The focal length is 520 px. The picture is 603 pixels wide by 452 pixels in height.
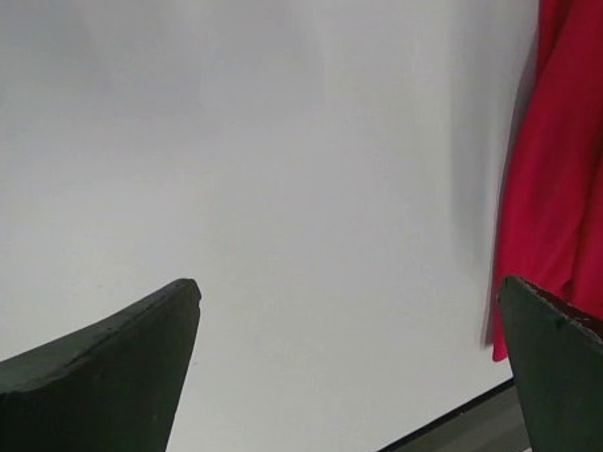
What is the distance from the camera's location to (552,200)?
0.331 m

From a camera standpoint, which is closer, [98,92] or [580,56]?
[98,92]

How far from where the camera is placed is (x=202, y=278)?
0.267 m

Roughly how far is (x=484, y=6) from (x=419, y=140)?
0.074 m

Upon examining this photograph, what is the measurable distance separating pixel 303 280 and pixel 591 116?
20.2cm

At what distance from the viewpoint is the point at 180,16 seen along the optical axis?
0.672 ft

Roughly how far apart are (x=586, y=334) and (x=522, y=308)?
0.032m

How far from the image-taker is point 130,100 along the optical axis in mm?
214

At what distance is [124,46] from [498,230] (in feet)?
0.809

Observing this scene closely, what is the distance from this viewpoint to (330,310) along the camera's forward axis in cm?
31.3

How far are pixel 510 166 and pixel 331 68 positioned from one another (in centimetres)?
13.5

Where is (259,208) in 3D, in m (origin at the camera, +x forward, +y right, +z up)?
(0.260, -0.020, 0.009)

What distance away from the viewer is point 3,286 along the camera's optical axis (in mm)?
233

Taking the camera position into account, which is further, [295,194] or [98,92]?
[295,194]

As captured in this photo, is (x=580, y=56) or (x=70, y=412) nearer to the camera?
(x=70, y=412)

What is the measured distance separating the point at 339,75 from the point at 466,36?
0.234 feet

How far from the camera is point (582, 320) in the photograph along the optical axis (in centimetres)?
10.2

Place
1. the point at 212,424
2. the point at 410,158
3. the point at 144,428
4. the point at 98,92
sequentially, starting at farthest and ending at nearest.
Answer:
the point at 212,424 → the point at 410,158 → the point at 98,92 → the point at 144,428

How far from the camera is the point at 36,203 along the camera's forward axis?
220mm

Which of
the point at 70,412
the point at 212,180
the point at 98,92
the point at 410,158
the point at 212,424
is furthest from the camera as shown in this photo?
the point at 212,424

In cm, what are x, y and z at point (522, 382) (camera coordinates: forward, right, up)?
(12.6, 5.6, -3.9)

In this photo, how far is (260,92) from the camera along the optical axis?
0.231 meters

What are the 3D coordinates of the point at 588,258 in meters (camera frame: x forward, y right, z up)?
(0.362, 0.210, -0.023)
